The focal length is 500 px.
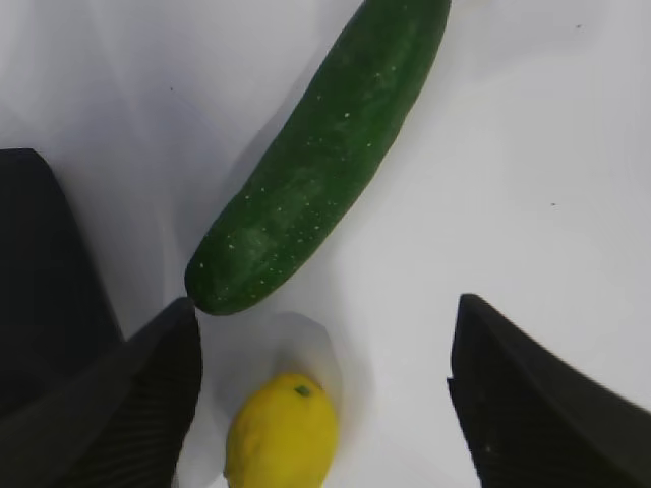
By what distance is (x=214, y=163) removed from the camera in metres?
0.259

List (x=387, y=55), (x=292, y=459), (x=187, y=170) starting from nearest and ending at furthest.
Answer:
1. (x=387, y=55)
2. (x=292, y=459)
3. (x=187, y=170)

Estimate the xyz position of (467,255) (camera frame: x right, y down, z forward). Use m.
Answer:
(0.060, 0.013, 0.214)

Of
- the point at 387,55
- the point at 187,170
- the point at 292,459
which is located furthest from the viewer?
the point at 187,170

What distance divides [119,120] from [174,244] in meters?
0.076

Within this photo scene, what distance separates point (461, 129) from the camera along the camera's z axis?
0.209 metres

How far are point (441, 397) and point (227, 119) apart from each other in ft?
0.553

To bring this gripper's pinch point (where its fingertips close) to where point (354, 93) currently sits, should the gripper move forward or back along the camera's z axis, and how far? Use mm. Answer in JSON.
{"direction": "forward", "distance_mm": 61}

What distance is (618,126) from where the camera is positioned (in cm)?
18.7

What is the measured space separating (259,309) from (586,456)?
208 millimetres

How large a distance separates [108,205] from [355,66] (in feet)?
0.601

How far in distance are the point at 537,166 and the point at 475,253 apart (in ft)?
0.142

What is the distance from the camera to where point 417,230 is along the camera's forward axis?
0.221 m

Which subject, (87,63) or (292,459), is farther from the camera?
(87,63)

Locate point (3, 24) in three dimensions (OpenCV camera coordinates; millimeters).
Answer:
(-198, -123, 306)

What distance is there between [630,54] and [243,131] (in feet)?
0.547

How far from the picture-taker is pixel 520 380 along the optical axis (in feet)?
0.276

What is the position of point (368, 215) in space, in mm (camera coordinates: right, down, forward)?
(19, -5, 229)

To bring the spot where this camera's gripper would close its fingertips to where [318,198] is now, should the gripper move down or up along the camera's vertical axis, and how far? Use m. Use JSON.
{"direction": "up", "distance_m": 0.036}

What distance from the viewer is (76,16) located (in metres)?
0.283

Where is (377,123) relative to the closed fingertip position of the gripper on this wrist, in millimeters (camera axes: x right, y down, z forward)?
(20, -63, 63)

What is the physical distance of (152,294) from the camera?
28.8 cm

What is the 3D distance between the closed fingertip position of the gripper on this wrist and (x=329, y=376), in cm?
13.8

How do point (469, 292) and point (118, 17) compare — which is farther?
point (118, 17)

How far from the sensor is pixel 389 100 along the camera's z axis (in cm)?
18.3

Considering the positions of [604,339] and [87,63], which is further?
[87,63]

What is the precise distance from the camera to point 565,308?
0.662ft
